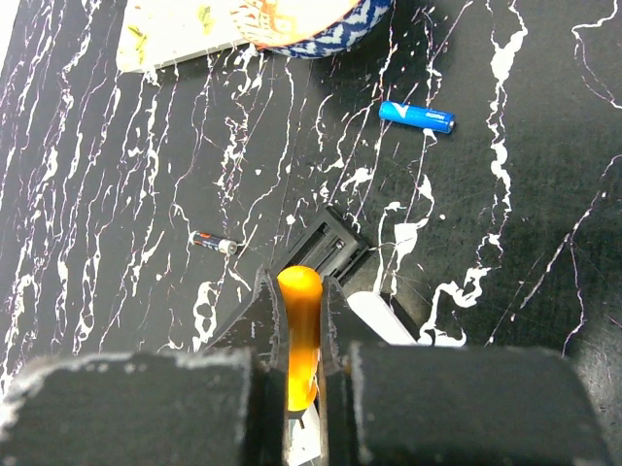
In this photo, of point (569, 227) and point (291, 131), the one closer to the camera is point (569, 227).
In this photo, of point (22, 271) and point (580, 106), the one closer to the camera is point (580, 106).
In this photo, of point (241, 336) and point (413, 183), the one closer to the camera is point (241, 336).
The straight-line distance between point (291, 131) and point (569, 227) is 0.18 metres.
